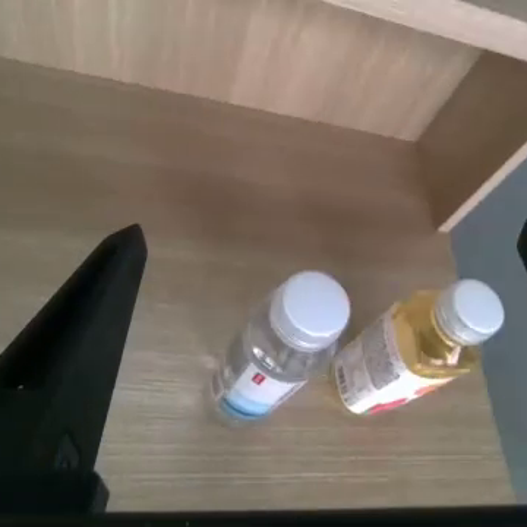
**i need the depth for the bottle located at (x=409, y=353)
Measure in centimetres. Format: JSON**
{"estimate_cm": 33.2}

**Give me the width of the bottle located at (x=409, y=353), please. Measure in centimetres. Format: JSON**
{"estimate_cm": 6.4}

